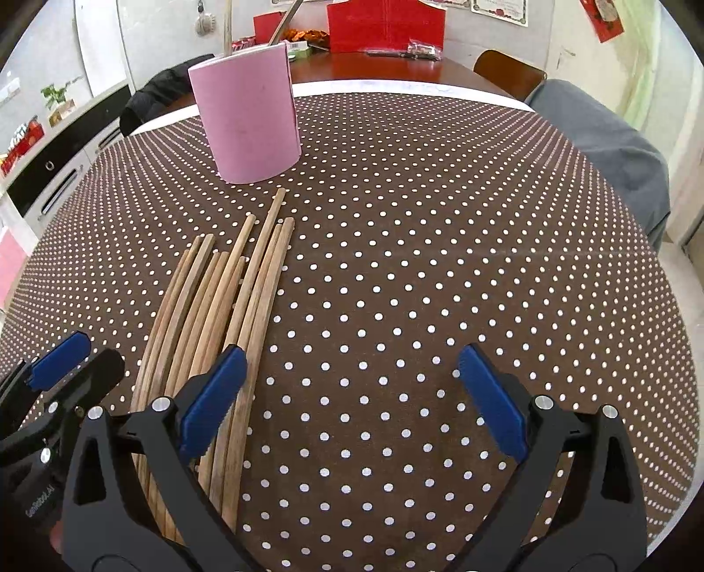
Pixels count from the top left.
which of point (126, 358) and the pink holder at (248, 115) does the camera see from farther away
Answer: the pink holder at (248, 115)
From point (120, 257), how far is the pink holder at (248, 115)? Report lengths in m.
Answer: 0.158 meters
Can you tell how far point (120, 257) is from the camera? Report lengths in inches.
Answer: 6.6 inches
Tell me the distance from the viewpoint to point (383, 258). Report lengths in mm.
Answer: 157 millimeters
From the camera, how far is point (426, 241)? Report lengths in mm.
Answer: 164 millimeters
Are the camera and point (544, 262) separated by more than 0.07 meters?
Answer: yep
